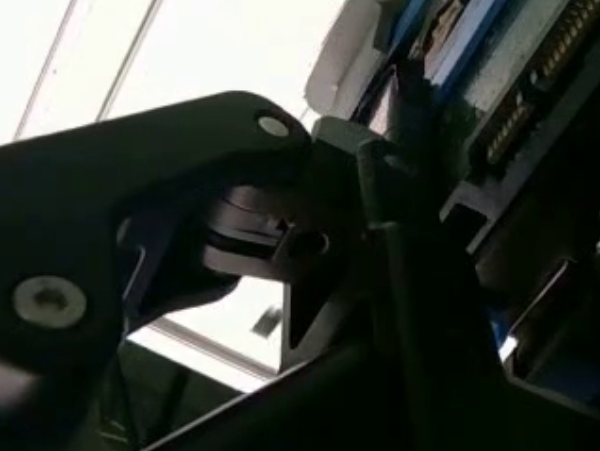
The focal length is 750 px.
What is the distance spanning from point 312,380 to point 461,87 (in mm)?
84

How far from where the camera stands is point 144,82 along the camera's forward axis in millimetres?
282

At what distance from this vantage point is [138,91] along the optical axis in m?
0.284

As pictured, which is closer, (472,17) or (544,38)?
(544,38)

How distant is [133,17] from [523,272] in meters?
0.191

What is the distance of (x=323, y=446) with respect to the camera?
0.075 m

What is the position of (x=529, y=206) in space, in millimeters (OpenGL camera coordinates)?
(37, 3, -116)

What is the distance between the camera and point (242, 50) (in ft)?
0.877

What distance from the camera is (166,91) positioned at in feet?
0.926

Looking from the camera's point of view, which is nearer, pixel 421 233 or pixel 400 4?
pixel 421 233

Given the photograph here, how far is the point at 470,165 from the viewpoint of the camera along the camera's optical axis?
12.0 centimetres

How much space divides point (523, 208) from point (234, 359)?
0.844ft

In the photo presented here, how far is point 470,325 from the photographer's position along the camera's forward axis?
0.287 ft

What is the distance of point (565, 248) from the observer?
0.393ft

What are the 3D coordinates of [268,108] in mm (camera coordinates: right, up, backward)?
(-5, 18, -117)

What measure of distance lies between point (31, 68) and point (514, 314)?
0.724ft

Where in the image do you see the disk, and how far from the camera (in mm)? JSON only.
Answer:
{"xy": [570, 27], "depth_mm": 106}

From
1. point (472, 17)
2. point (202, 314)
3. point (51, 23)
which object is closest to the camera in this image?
point (472, 17)
